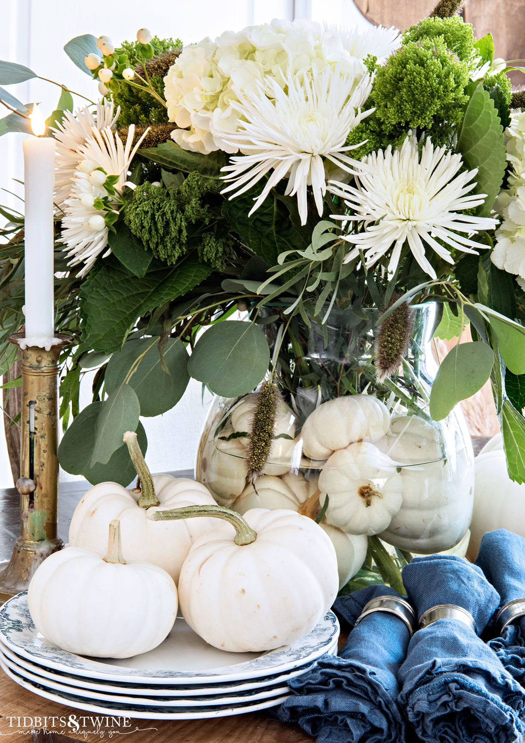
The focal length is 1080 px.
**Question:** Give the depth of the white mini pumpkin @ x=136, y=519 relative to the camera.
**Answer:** 0.740 m

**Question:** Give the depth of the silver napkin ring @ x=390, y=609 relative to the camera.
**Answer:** 0.762 m

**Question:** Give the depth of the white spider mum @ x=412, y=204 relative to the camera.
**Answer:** 0.740 m

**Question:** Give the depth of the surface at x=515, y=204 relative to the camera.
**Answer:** 0.777 m

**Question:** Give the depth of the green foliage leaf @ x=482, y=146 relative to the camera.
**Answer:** 0.761 m

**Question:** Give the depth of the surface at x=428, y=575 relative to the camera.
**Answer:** 0.785 m

